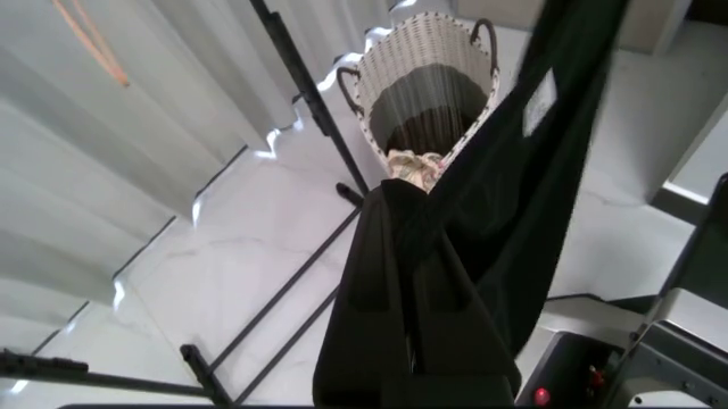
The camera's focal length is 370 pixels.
What depth would a depth sensor at the camera report for the point at (x=348, y=214)? Tell me briefly. Roughly 1.27 m from the viewpoint.
In this picture, how far from the camera is the point at (x=714, y=280)? Answer in a sentence. The depth is 0.46 m.
In this photo, does the point at (x=393, y=96) lie less than 2.1 m from the point the shot was taken from? Yes
Please estimate how far the point at (x=192, y=317) lies from the point at (x=399, y=127). Tell me briefly. roughly 0.93 m
